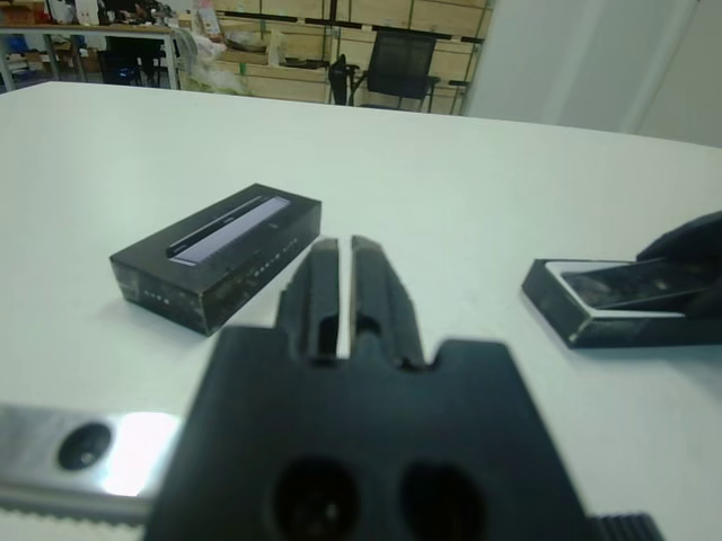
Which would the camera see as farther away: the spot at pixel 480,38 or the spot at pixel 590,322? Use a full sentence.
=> Given the spot at pixel 480,38 and the spot at pixel 590,322, the farther one from the lens is the spot at pixel 480,38.
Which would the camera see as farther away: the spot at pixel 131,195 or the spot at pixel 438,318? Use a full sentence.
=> Given the spot at pixel 131,195 and the spot at pixel 438,318, the farther one from the lens is the spot at pixel 131,195.
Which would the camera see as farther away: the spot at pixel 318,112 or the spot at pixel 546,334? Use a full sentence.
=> Given the spot at pixel 318,112 and the spot at pixel 546,334, the farther one from the lens is the spot at pixel 318,112.
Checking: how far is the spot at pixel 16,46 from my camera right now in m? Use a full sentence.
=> The spot at pixel 16,46 sits 3.343 m from the camera.
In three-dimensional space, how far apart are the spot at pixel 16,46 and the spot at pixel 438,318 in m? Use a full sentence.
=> The segment joining the spot at pixel 16,46 and the spot at pixel 438,318 has a length of 5.302 m.
